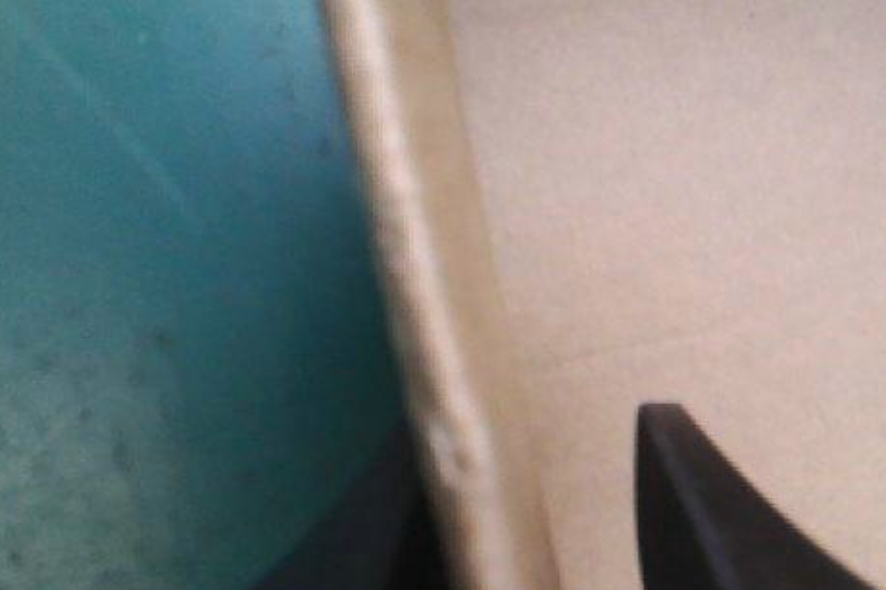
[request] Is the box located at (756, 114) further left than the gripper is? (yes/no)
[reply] No.
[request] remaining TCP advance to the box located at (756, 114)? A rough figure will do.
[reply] 6 centimeters.
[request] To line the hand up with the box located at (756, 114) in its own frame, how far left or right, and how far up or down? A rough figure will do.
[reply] 4 centimeters right; 3 centimeters up.
